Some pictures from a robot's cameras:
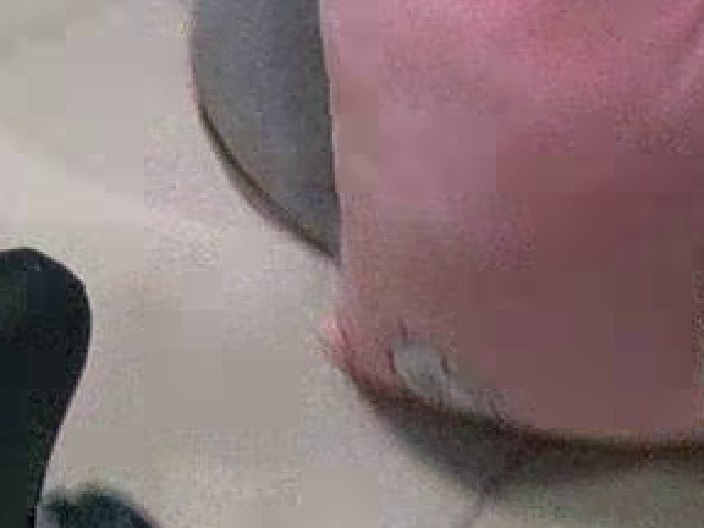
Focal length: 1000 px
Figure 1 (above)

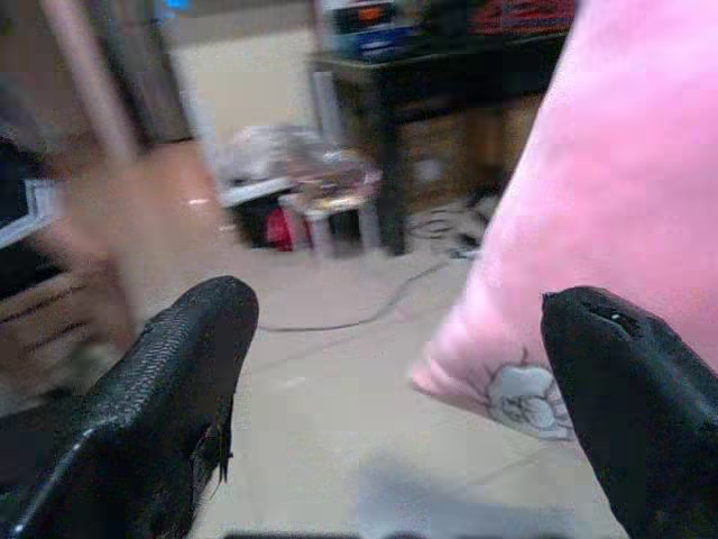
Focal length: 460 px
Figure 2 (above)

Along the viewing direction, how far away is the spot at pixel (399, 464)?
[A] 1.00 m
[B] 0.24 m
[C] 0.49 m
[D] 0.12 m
A
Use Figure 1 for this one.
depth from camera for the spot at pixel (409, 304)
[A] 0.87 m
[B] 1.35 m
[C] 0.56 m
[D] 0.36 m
C
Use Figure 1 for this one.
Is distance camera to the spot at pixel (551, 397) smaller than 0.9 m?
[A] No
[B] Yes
B
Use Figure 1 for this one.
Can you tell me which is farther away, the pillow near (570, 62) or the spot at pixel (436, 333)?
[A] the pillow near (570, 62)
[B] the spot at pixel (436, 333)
B
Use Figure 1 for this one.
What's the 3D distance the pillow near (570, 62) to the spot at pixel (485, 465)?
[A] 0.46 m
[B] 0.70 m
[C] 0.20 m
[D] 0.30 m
D
